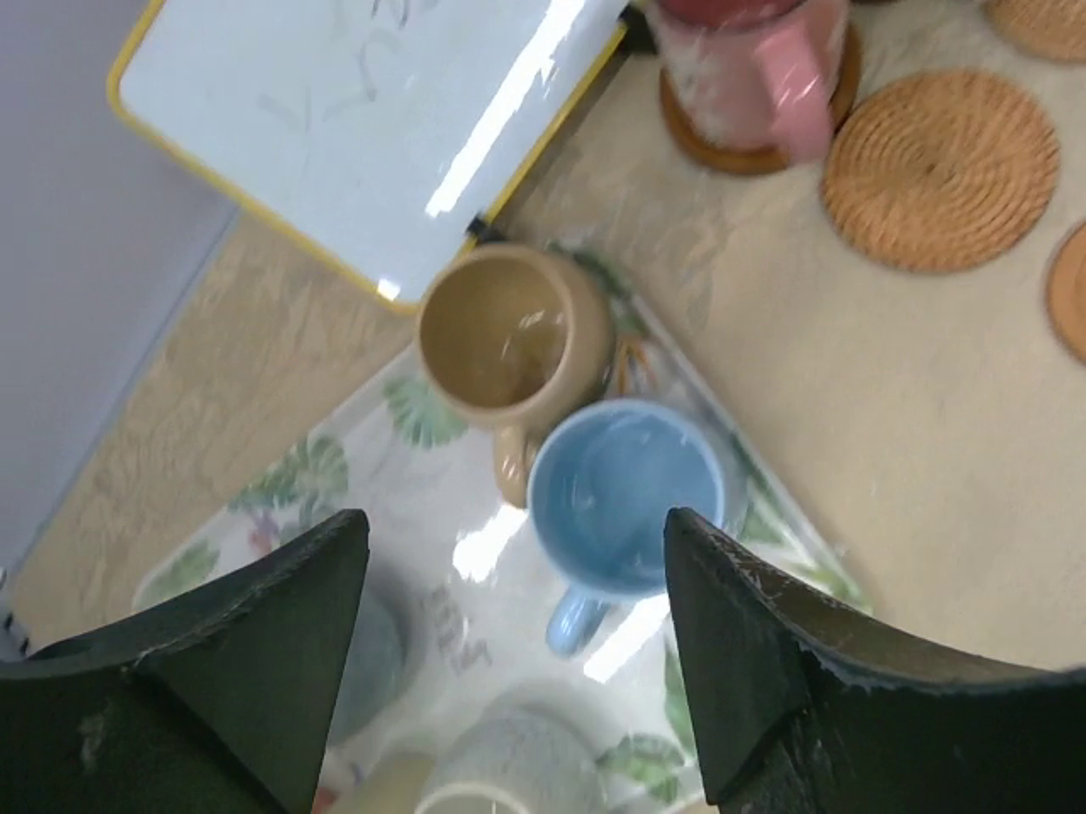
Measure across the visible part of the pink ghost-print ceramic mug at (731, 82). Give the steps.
Real size ≈ 8.1 cm
Edge pixels: (671, 82), (835, 82)
Size in the image = 835 - 671 = 164 px
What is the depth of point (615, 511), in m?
0.38
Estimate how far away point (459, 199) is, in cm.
39.4
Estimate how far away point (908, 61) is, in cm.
35.1
